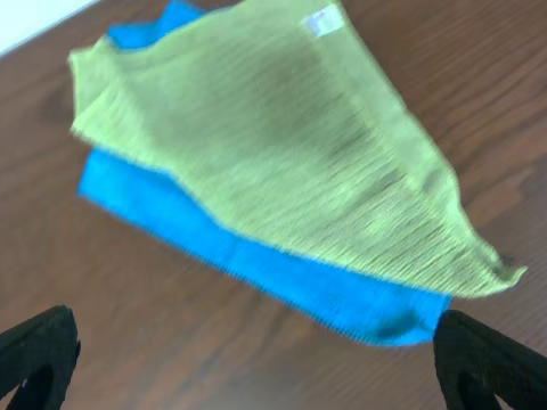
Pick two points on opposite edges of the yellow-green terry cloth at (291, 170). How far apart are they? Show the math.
True span ~ 17.6 cm
Edge pixels: (250, 237), (366, 50)
Apparent span = sqrt((366 - 250)**2 + (237 - 50)**2) = 220 px
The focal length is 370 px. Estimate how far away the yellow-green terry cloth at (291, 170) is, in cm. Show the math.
Depth = focal length * true span / apparent span = 370 * 17.6 / 220 = 29.6 cm
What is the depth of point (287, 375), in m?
0.255
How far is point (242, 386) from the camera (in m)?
0.256
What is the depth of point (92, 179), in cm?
29.8
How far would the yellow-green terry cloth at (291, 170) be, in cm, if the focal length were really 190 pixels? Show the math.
Depth = focal length * true span / apparent span = 190 * 17.6 / 220 = 15.2 cm
